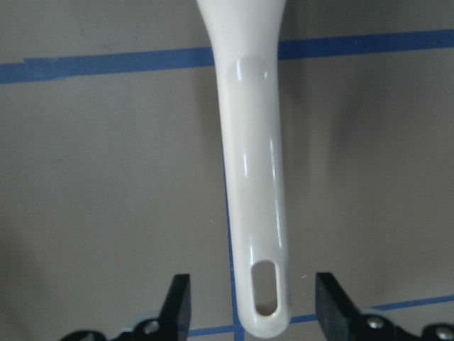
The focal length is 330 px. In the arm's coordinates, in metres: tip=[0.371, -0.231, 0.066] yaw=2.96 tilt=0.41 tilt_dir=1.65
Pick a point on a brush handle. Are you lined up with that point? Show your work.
Brush handle: at (243, 26)
Where the gripper would land: (253, 290)
Offset right in the picture ≈ -0.001 m
Offset up in the picture ≈ 0.117 m
Picture right, in the arm's axes = (cos(yaw), sin(yaw)) = (cos(2.96), sin(2.96)) = (-0.984, 0.181)
Picture up, in the arm's axes = (-sin(yaw), cos(yaw)) = (-0.181, -0.984)
Move = offset right × picture right + offset up × picture up = -0.001 × (-0.984, 0.181) + 0.117 × (-0.181, -0.984) = (-0.020, -0.115) m
New position = tip + move = (0.371, -0.231) + (-0.020, -0.115) = (0.351, -0.346) m
Length of the move = √((-0.020)² + (-0.115)²) = 0.117 m
Lined up (within 0.02 m)? 0.117 ≥ 0.02, so no
